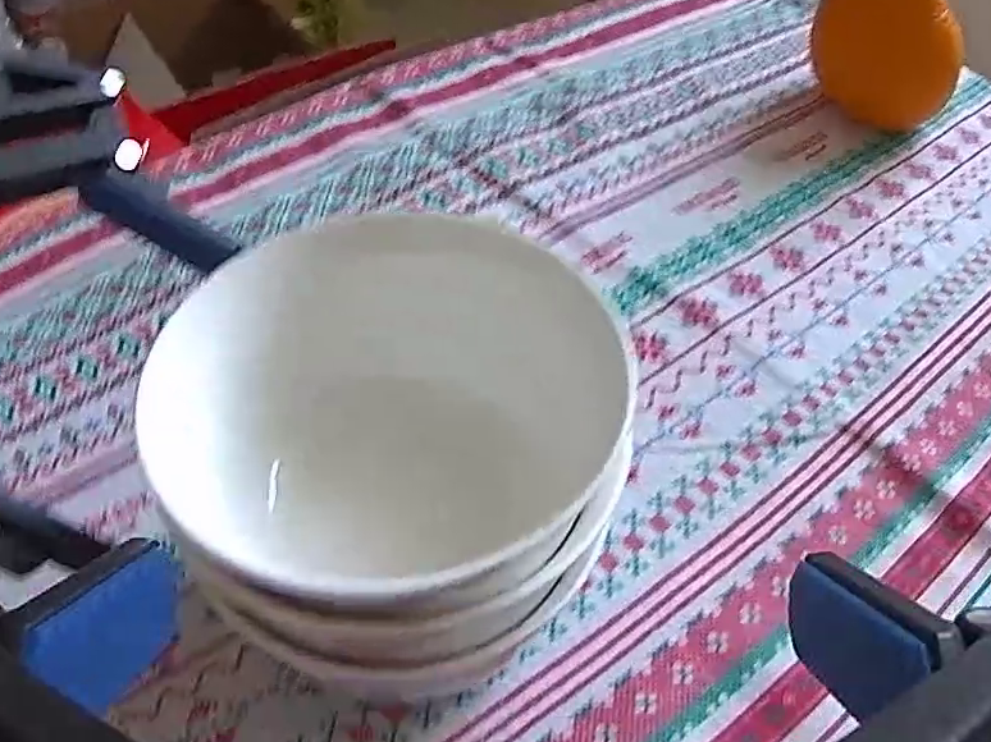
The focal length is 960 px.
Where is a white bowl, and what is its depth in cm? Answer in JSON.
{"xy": [387, 406], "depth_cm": 25.6}
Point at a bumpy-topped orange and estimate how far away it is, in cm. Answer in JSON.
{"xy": [885, 36], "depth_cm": 42.1}
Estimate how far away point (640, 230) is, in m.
0.40
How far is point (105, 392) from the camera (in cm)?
32.7
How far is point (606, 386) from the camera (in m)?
0.22
